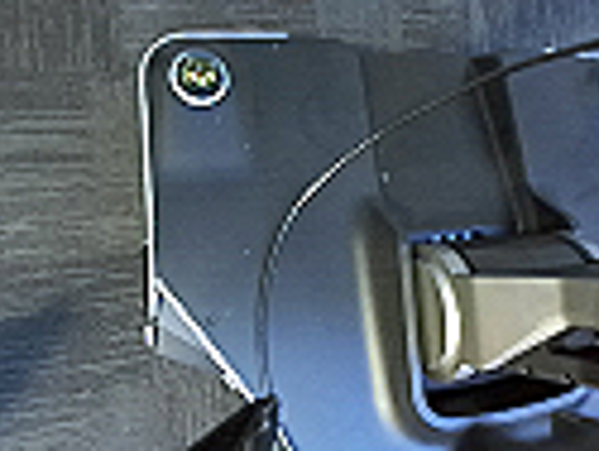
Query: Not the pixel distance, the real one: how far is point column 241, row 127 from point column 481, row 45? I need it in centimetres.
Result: about 63.2 cm
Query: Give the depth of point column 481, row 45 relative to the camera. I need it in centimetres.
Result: about 82.9 cm
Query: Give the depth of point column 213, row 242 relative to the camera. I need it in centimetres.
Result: about 40.3 cm
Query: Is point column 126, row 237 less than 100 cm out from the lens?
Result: yes
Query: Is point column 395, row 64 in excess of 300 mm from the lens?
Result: yes
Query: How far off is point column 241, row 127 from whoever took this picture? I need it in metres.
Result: about 0.428 m
